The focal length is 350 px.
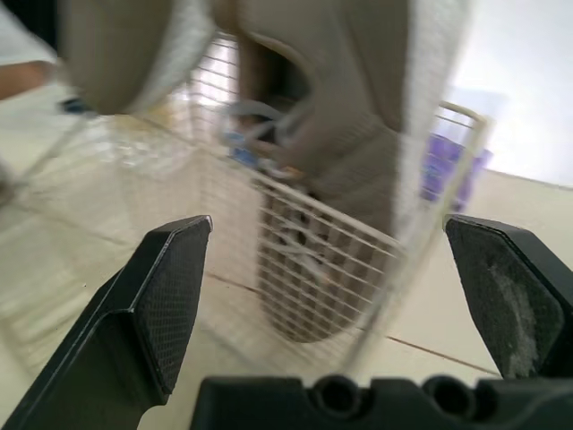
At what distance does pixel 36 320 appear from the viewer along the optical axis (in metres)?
0.310

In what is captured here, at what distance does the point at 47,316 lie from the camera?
314mm

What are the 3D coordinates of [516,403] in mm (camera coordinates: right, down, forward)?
(32, 27, 47)

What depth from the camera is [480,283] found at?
82 millimetres

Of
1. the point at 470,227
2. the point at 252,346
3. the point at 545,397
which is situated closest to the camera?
the point at 545,397

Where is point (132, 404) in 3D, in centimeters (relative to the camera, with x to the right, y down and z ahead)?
(-2.8, 3.7, 6.5)

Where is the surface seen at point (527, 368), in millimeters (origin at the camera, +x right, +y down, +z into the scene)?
(47, 30, 65)

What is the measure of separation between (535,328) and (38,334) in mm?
363

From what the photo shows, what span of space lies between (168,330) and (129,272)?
0.015m

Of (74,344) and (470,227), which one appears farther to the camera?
(470,227)

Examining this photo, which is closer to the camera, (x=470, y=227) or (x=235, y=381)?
(x=235, y=381)

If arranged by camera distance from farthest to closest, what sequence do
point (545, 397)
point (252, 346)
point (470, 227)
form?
point (252, 346) → point (470, 227) → point (545, 397)

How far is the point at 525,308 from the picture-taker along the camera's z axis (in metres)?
0.066

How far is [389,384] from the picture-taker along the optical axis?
0.055 metres

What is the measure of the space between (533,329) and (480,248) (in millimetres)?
23

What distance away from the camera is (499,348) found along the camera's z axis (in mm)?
74

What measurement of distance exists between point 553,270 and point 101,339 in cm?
8.2

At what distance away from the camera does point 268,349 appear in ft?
0.937

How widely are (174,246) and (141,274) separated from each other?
0.012 meters

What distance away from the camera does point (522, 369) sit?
2.63 inches

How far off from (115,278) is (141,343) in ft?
0.046

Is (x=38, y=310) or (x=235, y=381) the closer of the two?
(x=235, y=381)

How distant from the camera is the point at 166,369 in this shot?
7.0 cm
